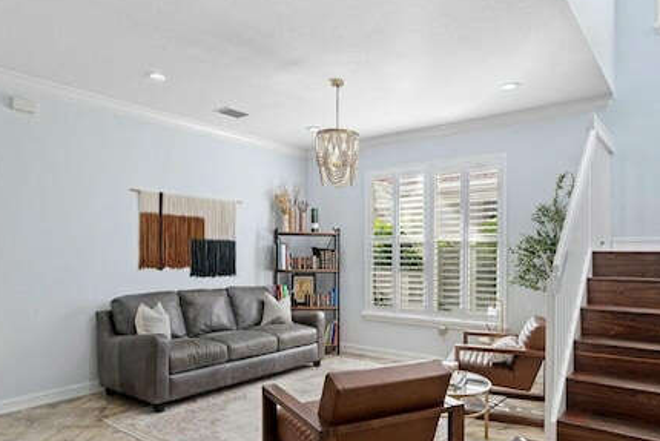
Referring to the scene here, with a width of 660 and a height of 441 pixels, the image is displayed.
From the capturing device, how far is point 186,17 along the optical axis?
3056 millimetres

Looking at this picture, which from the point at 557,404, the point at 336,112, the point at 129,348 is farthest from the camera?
the point at 336,112

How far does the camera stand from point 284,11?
2.98m

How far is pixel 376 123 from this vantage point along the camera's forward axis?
5486 millimetres

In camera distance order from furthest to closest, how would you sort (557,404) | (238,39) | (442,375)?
1. (238,39)
2. (557,404)
3. (442,375)

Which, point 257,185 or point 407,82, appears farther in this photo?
point 257,185

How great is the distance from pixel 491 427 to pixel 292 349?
2.24 meters

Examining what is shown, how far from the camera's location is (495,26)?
10.5 feet

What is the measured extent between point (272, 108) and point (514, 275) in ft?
9.94

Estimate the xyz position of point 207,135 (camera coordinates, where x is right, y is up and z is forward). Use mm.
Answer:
(-1423, 966, 5625)

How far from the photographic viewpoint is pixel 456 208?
5500 mm

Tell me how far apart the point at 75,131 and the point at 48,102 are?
1.03 feet

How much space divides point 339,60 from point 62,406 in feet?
12.1

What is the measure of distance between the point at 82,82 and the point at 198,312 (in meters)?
2.41

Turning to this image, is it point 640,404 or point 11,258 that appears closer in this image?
point 640,404

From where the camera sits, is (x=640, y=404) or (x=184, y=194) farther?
(x=184, y=194)

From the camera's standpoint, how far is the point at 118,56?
362 cm

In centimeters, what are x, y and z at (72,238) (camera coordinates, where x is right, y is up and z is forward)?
(-236, -18, 433)

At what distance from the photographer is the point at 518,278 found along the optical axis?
190 inches

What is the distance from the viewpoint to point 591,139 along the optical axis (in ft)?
11.3

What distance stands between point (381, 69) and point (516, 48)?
3.24 feet

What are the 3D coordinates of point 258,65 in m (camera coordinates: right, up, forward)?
(-0.55, 1.18, 3.78)

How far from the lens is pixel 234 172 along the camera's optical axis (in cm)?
592
